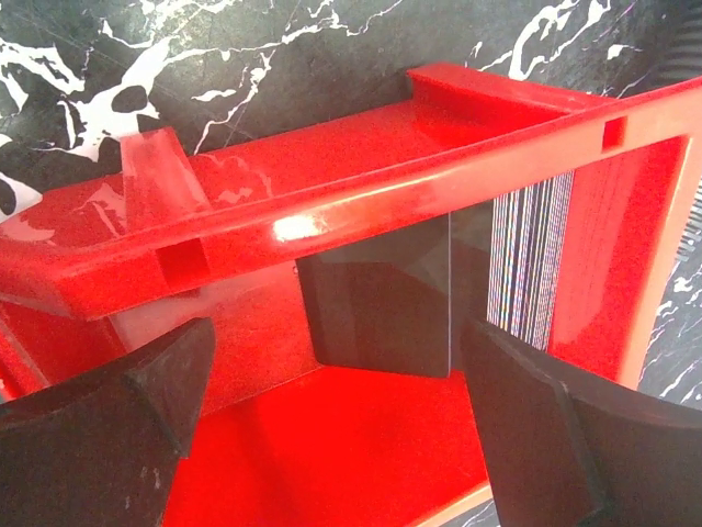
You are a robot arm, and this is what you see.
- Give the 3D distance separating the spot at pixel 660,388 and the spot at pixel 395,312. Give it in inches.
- 11.9 in or so.
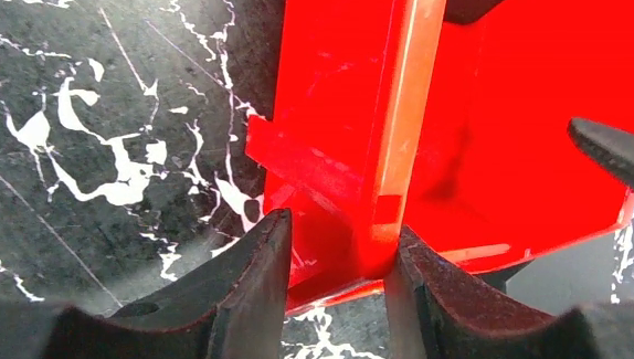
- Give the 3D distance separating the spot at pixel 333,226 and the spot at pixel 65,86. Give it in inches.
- 3.4 in or so.
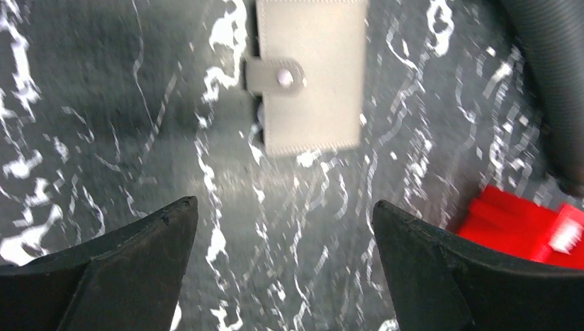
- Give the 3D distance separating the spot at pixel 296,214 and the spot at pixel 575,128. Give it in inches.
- 10.9 in or so.
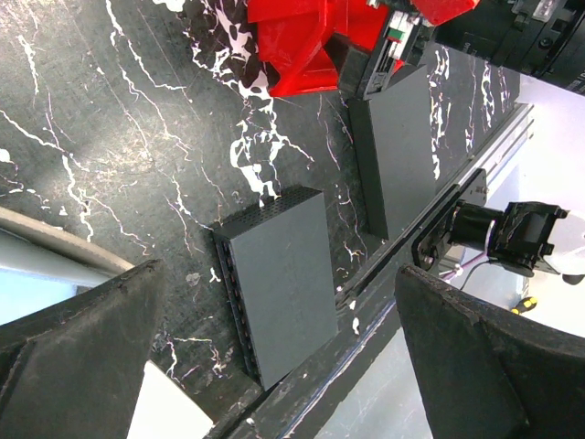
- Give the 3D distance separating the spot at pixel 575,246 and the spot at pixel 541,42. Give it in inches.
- 13.3 in or so.
